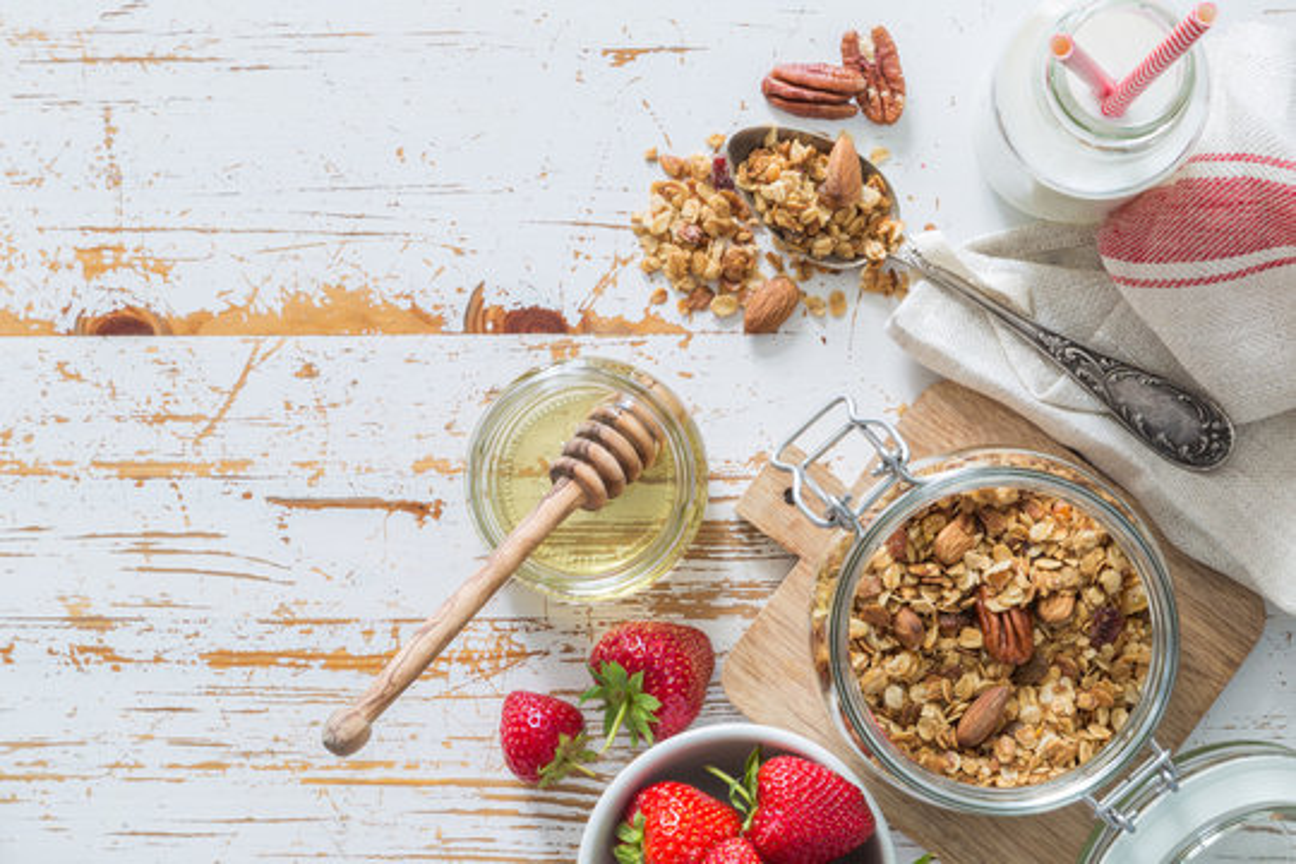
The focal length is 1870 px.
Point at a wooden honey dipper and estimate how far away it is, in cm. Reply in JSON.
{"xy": [574, 488], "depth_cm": 61.5}
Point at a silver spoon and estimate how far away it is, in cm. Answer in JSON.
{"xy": [1090, 368], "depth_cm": 61.7}
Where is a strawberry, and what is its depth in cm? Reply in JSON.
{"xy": [649, 678], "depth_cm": 62.8}
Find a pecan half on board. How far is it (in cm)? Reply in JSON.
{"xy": [814, 90], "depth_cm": 64.4}
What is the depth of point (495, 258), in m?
0.66
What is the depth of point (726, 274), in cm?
65.2
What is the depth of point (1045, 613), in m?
0.59
